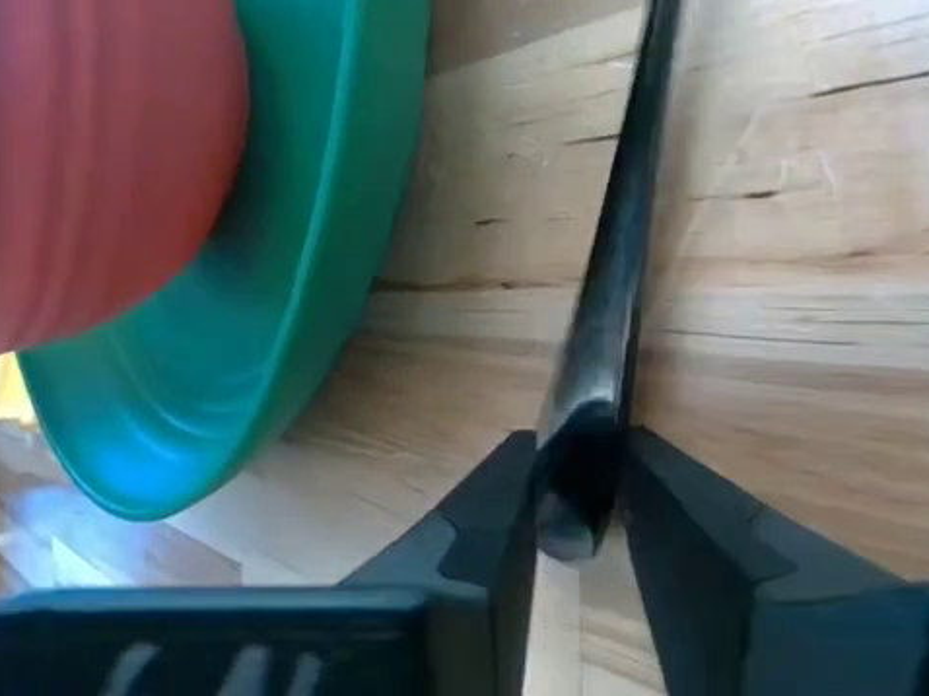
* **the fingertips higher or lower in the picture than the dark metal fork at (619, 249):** Lower
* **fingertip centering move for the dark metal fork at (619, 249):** Right: 0.2 inches; up: 1.4 inches
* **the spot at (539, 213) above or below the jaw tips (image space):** Above
